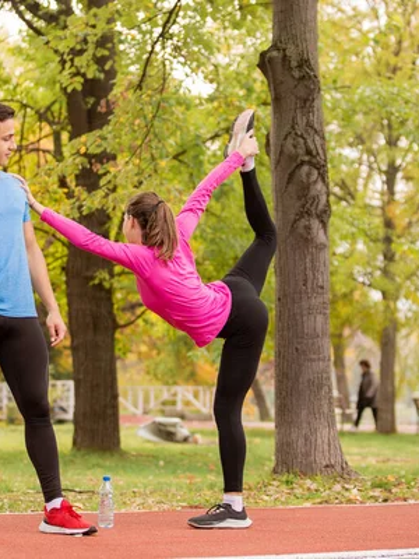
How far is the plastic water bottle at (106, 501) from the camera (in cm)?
728.9
